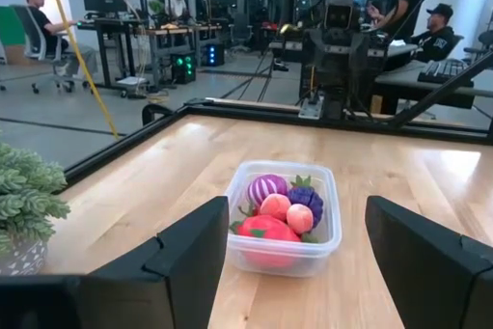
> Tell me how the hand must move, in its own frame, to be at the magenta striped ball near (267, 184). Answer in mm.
left 16 millimeters; down 104 millimeters; forward 248 millimeters
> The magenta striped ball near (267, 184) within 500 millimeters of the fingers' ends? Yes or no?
yes
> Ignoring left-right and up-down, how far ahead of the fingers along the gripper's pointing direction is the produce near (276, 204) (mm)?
199 millimeters
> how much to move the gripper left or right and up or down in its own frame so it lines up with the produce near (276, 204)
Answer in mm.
left 6 millimeters; down 104 millimeters
